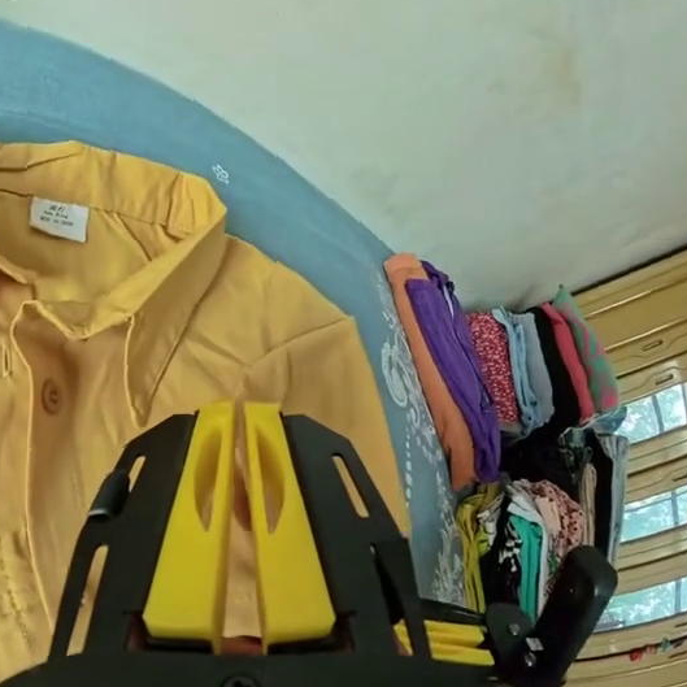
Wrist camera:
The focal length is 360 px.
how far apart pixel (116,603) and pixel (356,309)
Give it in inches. 21.0 in.
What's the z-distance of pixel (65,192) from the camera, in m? 0.189 m.
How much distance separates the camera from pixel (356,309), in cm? 56.6 cm.
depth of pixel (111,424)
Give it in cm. 17.2 cm.
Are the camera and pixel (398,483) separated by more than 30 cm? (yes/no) Yes.
